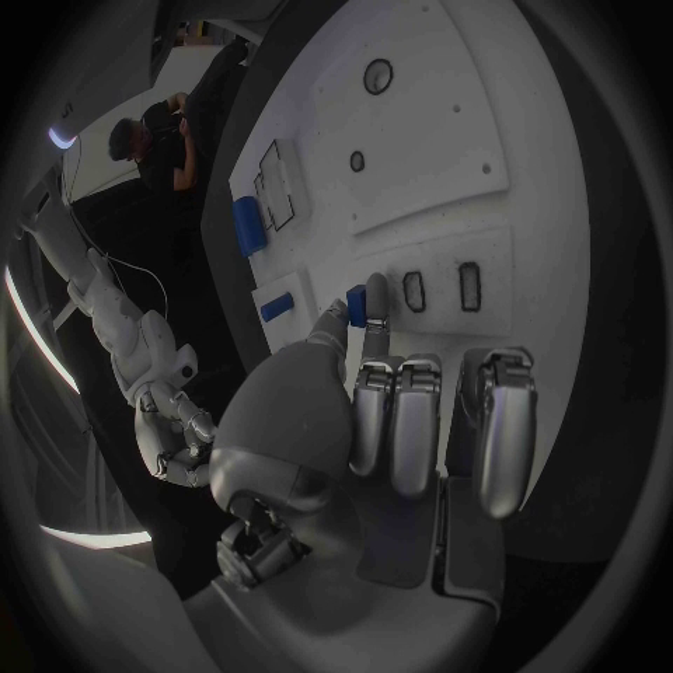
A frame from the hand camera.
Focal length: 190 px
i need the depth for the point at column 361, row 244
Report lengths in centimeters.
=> 14.7
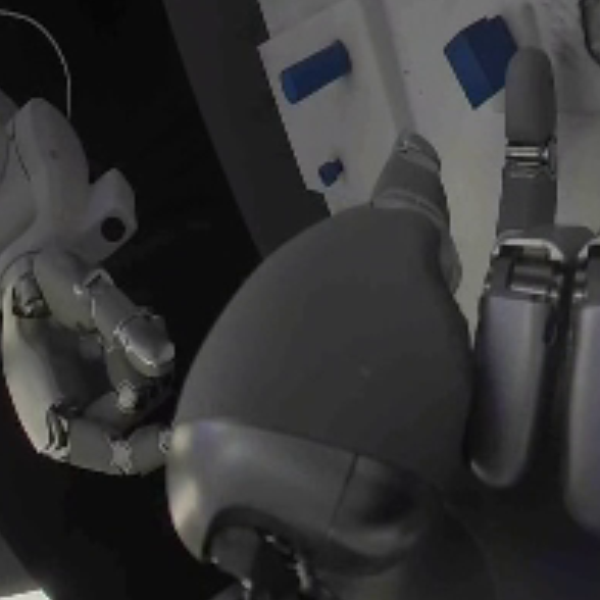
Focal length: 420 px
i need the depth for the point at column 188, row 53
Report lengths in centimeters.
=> 50.1
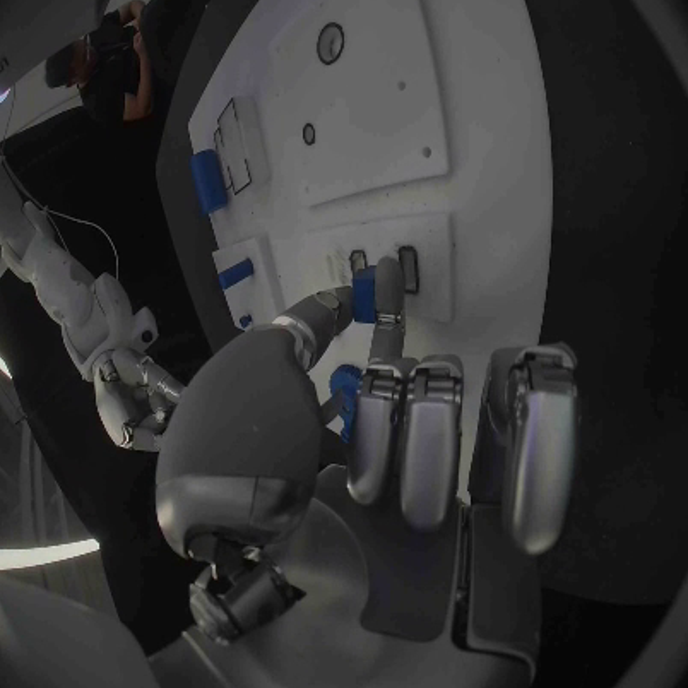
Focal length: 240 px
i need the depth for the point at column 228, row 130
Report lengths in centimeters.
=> 16.6
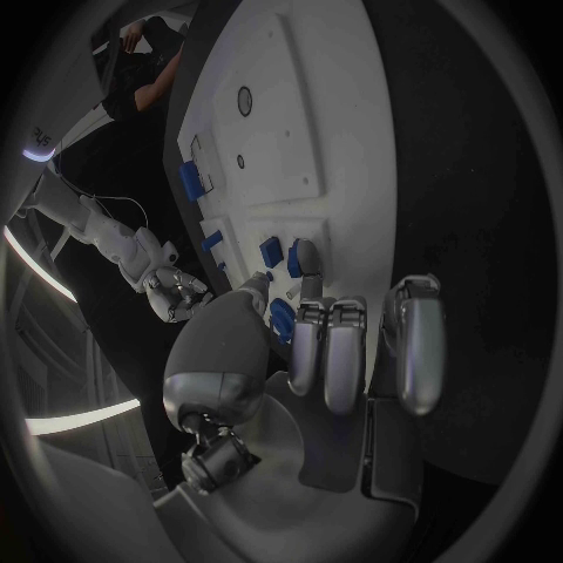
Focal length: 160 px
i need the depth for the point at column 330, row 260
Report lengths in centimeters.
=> 13.6
